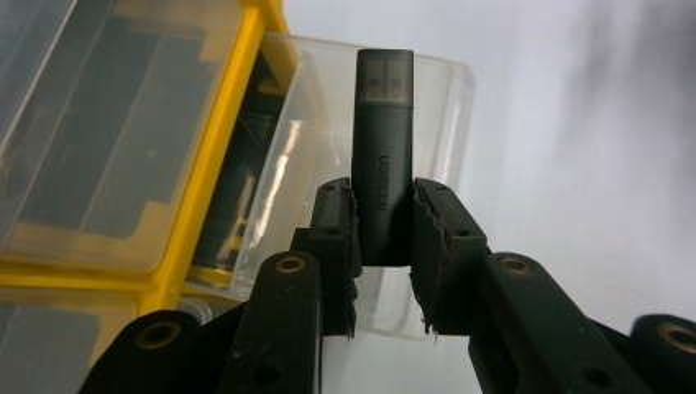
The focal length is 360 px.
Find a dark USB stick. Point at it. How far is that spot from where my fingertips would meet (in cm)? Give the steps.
Where the fingertips would meet: at (378, 220), depth ≈ 11.4 cm
Dark USB stick: at (383, 123), depth ≈ 8.6 cm
Ahead = object depth - fingertip depth = 8.6 - 11.4 = -2.8 cm
Right of the fingertips ≈ -0.1 cm
Down from the fingertips ≈ -2.5 cm
Total distance = √(ahead² + right² + down²) = √((-2.8)² + (-0.1)² + (-2.5)²) = 3.8 cm
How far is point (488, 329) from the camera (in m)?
0.068
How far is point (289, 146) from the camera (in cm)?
16.3
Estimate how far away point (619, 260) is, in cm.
22.0
